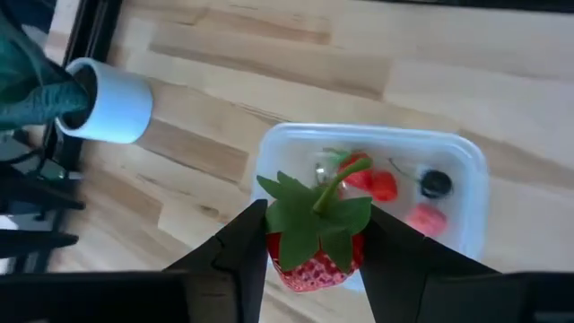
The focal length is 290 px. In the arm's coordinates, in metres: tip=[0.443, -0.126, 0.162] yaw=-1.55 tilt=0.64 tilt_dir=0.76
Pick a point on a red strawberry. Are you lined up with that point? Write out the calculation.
Red strawberry: pixel (383, 188)
Where the gripper would land, going straight down: (315, 215)
Gap right in the picture ≈ -0.002 m
Gap up in the picture ≈ 0.014 m
Picture right, in the arm's axes = (cos(yaw), sin(yaw)) = (cos(-1.55), sin(-1.55)) = (0.021, -1.000)
Picture up, in the arm's axes = (-sin(yaw), cos(yaw)) = (1.000, 0.021)
Move = gap right × picture right + gap up × picture up = -0.002 × (0.021, -1.000) + 0.014 × (1.000, 0.021) = (0.014, 0.002) m
Target = tip + move = (0.443, -0.126) + (0.014, 0.002) = (0.457, -0.124) m
Length of the move = √(0.014² + 0.002²) = 0.014 m
Lined up (within 0.02 m)? 0.014 < 0.02, so yes
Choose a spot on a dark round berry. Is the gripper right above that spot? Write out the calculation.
Dark round berry: pixel (435, 182)
Where the gripper would land, going straight down: (315, 215)
Gap right in the picture ≈ 0.040 m
Gap up in the picture ≈ 0.018 m
Picture right, in the arm's axes = (cos(yaw), sin(yaw)) = (cos(-1.55), sin(-1.55)) = (0.021, -1.000)
Picture up, in the arm's axes = (-sin(yaw), cos(yaw)) = (1.000, 0.021)
Move = gap right × picture right + gap up × picture up = 0.040 × (0.021, -1.000) + 0.018 × (1.000, 0.021) = (0.019, -0.040) m
Target = tip + move = (0.443, -0.126) + (0.019, -0.040) = (0.462, -0.166) m
Length of the move = √(0.019² + (-0.040)²) = 0.044 m
Lined up (within 0.02 m)? 0.044 ≥ 0.02, so no
